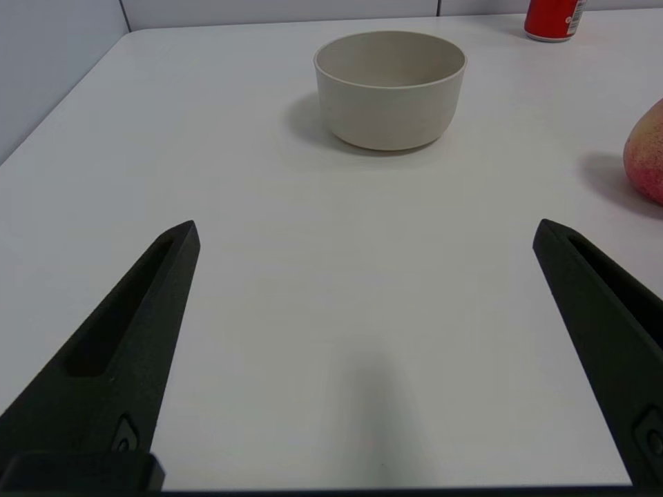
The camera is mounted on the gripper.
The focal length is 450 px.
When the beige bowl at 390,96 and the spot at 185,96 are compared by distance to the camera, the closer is the beige bowl at 390,96.
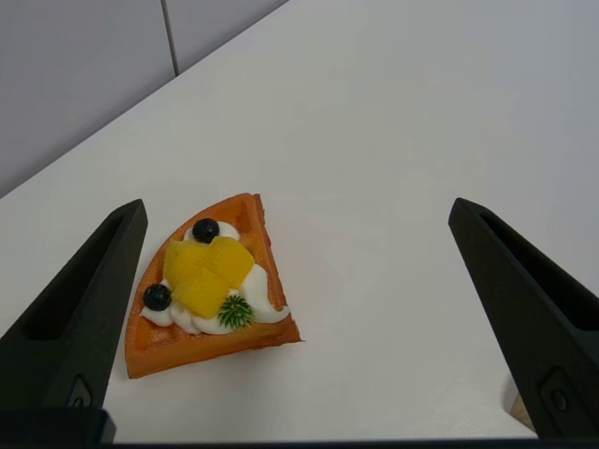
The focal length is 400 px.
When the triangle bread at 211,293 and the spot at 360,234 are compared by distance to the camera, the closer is the triangle bread at 211,293.
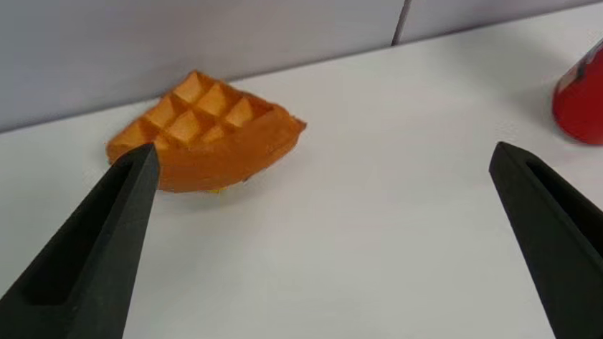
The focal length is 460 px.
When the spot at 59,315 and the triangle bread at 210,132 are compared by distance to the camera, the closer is the spot at 59,315.
